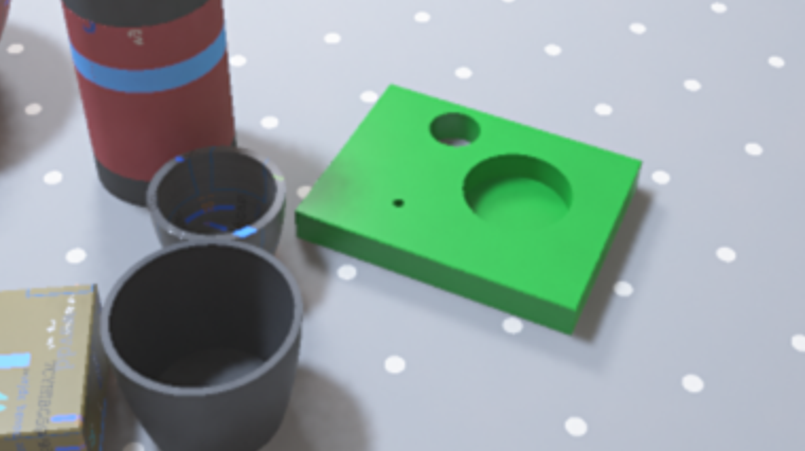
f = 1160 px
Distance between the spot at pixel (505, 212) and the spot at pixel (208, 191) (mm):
113 millimeters
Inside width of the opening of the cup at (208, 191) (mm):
42 millimeters
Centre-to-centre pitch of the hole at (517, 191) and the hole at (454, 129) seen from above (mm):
41 millimeters
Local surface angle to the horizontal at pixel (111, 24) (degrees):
89 deg
